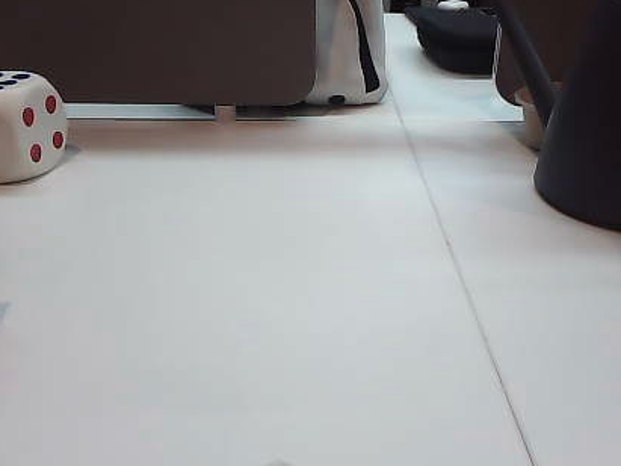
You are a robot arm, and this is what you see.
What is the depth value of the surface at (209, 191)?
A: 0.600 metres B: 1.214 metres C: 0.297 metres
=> A
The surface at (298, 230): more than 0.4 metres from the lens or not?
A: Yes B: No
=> A
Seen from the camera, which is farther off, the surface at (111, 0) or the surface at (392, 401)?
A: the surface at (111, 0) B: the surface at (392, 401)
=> A
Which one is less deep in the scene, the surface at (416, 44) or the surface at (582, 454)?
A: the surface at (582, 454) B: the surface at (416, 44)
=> A
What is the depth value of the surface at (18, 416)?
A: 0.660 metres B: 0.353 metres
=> B
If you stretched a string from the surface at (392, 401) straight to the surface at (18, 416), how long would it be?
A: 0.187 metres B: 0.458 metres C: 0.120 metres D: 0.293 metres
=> A
